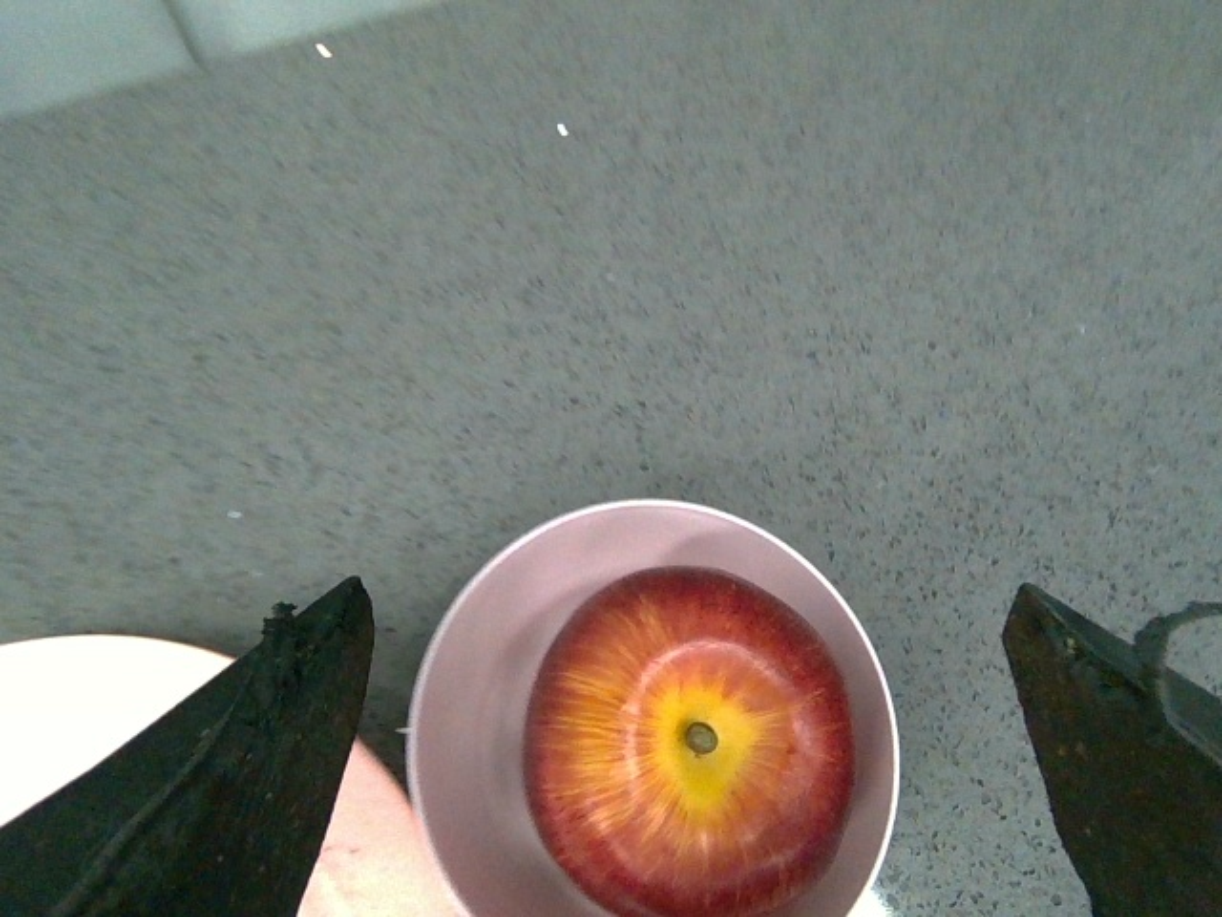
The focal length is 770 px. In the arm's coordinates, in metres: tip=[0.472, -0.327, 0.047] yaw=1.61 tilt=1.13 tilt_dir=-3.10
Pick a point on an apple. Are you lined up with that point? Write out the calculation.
Apple: pixel (690, 763)
Going straight down, the gripper lands at: (656, 747)
Offset right in the image ≈ 0.008 m
Offset up in the image ≈ -0.003 m
Image right, in the arm's axes = (cos(yaw), sin(yaw)) = (cos(1.61), sin(1.61)) = (-0.039, 0.999)
Image up, in the arm's axes = (-sin(yaw), cos(yaw)) = (-0.999, -0.039)
Move = offset right × image right + offset up × image up = 0.008 × (-0.039, 0.999) + (-0.003) × (-0.999, -0.039) = (0.003, 0.008) m
Goal = tip + move = (0.472, -0.327) + (0.003, 0.008) = (0.475, -0.319) m
Distance to move = √(0.003² + 0.008²) = 0.009 m
Lined up (within 0.02 m)? 0.009 < 0.02, so yes
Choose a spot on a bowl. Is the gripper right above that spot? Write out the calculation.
Bowl: pixel (506, 616)
Going straight down, the gripper lands at: (656, 747)
Offset right in the image ≈ -0.037 m
Offset up in the image ≈ 0.044 m
Image right, in the arm's axes = (cos(yaw), sin(yaw)) = (cos(1.61), sin(1.61)) = (-0.039, 0.999)
Image up, in the arm's axes = (-sin(yaw), cos(yaw)) = (-0.999, -0.039)
Move = offset right × image right + offset up × image up = -0.037 × (-0.039, 0.999) + 0.044 × (-0.999, -0.039) = (-0.043, -0.039) m
Goal = tip + move = (0.472, -0.327) + (-0.043, -0.039) = (0.429, -0.366) m
Distance to move = √((-0.043)² + (-0.039)²) = 0.058 m
Lined up (within 0.02 m)? 0.058 ≥ 0.02, so no
